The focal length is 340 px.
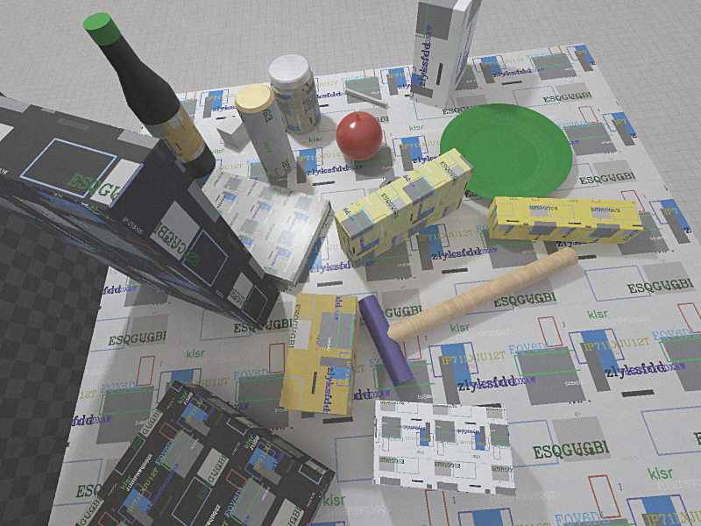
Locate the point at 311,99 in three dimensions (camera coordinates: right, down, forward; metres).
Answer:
(-0.061, -0.256, 0.537)

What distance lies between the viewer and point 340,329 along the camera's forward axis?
1.214 feet

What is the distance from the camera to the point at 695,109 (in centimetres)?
132.8

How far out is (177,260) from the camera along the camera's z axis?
0.853ft

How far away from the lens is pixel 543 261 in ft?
1.435

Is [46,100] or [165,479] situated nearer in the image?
[165,479]

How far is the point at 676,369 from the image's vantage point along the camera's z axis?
397 mm

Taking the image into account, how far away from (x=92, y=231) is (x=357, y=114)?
36.6cm

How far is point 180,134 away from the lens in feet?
1.610

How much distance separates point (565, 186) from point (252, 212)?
0.465 metres

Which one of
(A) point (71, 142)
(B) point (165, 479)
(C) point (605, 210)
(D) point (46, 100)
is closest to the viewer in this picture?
(A) point (71, 142)

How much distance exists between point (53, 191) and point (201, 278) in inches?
4.61

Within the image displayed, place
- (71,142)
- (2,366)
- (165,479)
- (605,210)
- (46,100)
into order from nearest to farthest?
(71,142)
(165,479)
(605,210)
(2,366)
(46,100)

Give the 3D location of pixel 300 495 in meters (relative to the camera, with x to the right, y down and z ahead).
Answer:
(-0.047, 0.219, 0.323)

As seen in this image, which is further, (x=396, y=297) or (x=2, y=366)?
(x=2, y=366)

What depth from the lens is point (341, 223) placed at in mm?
404

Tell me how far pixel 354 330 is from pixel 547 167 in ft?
1.273

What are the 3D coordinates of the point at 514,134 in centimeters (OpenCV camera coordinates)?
(26.4, -20.6, 55.1)

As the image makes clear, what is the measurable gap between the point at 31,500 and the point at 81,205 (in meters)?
0.749

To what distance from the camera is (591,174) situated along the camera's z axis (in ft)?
1.687

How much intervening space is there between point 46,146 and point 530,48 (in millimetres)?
1878

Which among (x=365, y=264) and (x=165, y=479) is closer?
(x=165, y=479)

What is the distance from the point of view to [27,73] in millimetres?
1741
